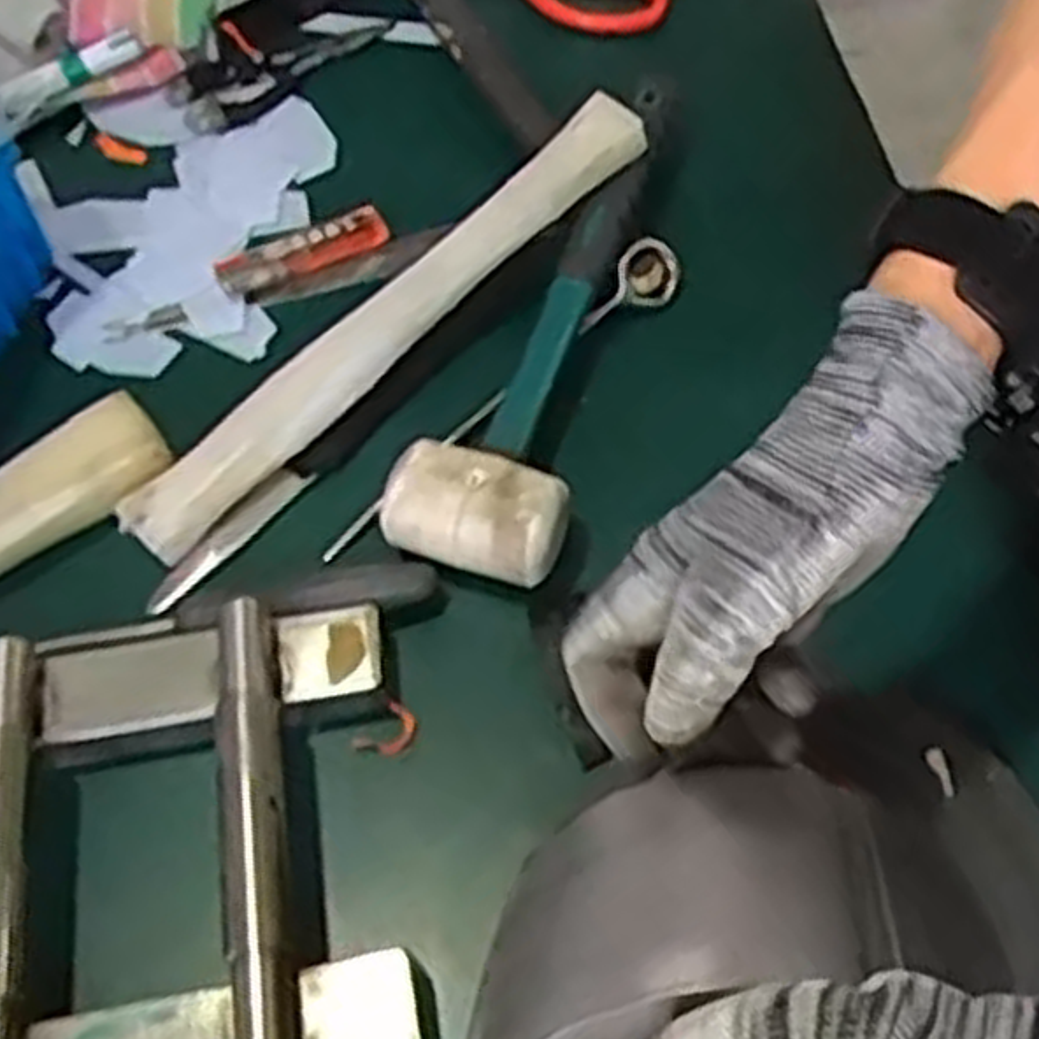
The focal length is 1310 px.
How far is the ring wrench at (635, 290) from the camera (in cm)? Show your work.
Opposite edges: (331, 564), (659, 238)
Actual size across the view: about 21.3 cm
Size in pixels = sqrt((659 - 331)^2 + (564 - 238)^2) = 462 px
Distance from the camera = focal length * actual size / size in pixels = 1310 * 21.3 / 462 = 60.4 cm
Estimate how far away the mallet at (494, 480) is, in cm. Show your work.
Opposite edges: (643, 92), (502, 585)
Actual size across the view: about 23.4 cm
Size in pixels = sqrt((643 - 502)^2 + (585 - 92)^2) = 513 px
Distance from the camera = focal length * actual size / size in pixels = 1310 * 23.4 / 513 = 59.8 cm
